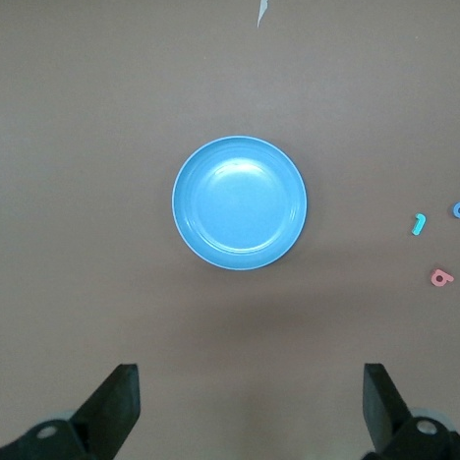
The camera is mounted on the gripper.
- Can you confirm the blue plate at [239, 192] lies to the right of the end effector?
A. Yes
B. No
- B
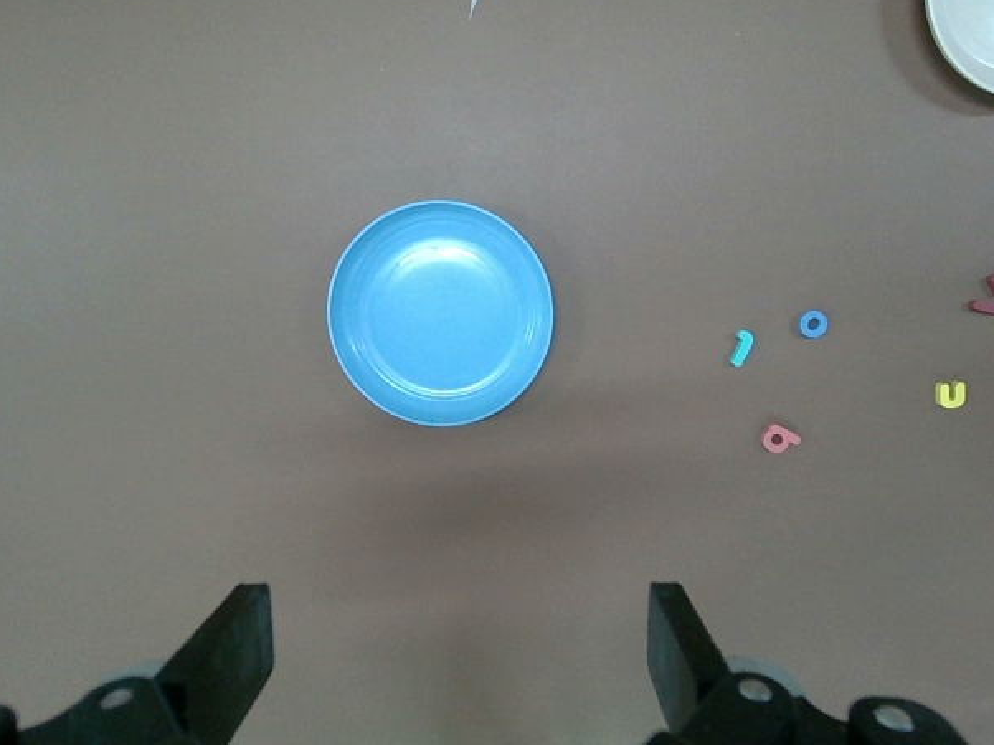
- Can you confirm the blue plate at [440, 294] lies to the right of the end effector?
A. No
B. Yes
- A
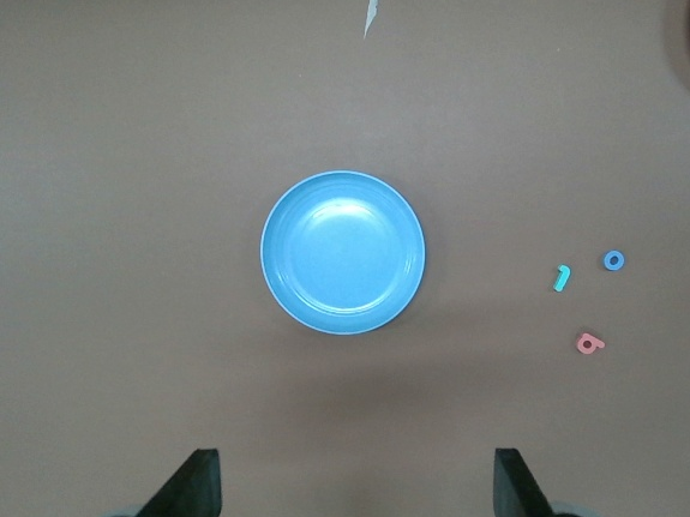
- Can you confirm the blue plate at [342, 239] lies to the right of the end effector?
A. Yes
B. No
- B
